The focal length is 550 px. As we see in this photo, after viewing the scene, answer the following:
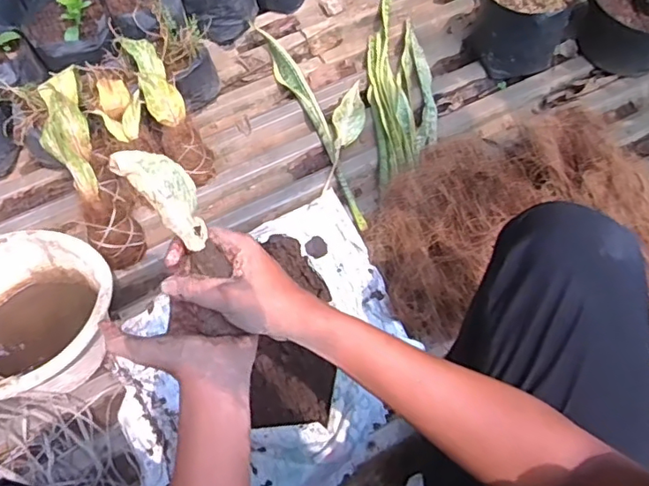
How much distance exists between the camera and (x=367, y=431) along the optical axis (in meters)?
0.796

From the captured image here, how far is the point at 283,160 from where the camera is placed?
0.989 m

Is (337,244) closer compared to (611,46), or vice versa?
(337,244)

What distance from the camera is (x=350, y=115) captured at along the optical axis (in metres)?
1.017

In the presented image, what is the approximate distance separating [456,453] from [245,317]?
199mm

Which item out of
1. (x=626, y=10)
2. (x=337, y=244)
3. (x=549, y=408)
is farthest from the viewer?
(x=626, y=10)

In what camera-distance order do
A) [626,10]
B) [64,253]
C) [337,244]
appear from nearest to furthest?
1. [64,253]
2. [337,244]
3. [626,10]

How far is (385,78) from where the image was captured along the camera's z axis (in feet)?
3.371

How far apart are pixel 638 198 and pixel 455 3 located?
1.846ft

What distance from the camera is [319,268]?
839 mm

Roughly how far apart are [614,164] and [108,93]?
0.819m

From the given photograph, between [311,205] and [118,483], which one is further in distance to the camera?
[311,205]

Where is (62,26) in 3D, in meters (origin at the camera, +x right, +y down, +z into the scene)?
(-0.493, -0.407, 0.945)

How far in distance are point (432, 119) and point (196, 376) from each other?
0.705m

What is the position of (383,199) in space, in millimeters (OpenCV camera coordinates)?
(97, -78, 933)

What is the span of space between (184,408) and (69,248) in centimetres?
39.9

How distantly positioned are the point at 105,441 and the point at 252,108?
624 mm

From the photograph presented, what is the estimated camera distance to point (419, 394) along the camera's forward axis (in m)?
0.466

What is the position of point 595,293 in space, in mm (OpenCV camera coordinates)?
(221, 38, 478)

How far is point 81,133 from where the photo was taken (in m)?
0.827

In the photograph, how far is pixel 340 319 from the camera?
0.477 metres

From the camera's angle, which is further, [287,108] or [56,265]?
[287,108]

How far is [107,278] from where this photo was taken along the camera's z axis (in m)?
0.726
